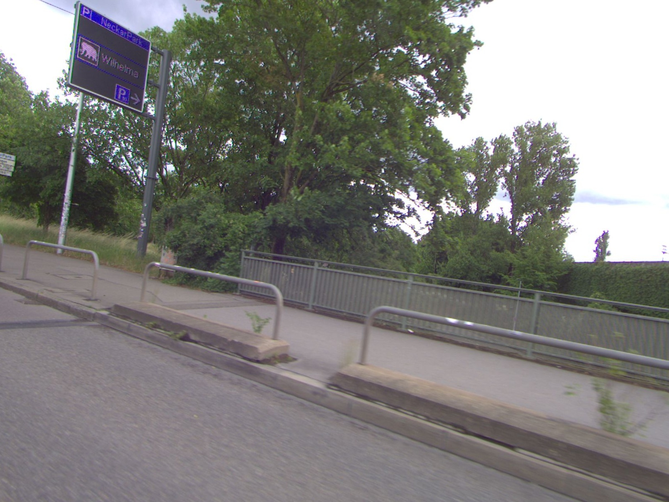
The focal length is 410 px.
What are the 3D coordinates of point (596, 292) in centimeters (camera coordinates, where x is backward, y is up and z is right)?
(-3177, -309, 2036)

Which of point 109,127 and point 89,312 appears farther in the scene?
point 109,127

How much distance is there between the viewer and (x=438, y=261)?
201 feet

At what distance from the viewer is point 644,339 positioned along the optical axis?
263 inches

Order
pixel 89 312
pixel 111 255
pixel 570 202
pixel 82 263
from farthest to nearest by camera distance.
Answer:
pixel 570 202 → pixel 111 255 → pixel 82 263 → pixel 89 312

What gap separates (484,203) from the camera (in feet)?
181

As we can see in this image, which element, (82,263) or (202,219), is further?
(82,263)

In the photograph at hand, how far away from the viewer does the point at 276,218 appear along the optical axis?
35.8 feet

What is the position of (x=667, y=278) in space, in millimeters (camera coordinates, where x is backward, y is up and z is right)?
(-25200, -1667, 20526)

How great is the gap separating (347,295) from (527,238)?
36759 mm

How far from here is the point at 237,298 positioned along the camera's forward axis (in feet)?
34.8

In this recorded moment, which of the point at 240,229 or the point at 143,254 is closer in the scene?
the point at 240,229

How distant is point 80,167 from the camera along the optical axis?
1837 centimetres

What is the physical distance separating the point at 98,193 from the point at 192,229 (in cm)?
1149

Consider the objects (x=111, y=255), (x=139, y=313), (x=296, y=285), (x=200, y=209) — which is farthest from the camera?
(x=111, y=255)

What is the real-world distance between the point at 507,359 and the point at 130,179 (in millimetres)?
17150

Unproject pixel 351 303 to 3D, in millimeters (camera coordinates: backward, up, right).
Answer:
(-9635, -1191, 398)

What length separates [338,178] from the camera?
44.6ft

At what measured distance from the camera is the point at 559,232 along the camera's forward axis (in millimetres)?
42706

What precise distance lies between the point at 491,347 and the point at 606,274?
104ft

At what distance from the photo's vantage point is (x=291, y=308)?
10112 millimetres

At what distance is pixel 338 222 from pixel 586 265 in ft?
115

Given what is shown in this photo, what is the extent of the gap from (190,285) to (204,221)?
1.89 metres
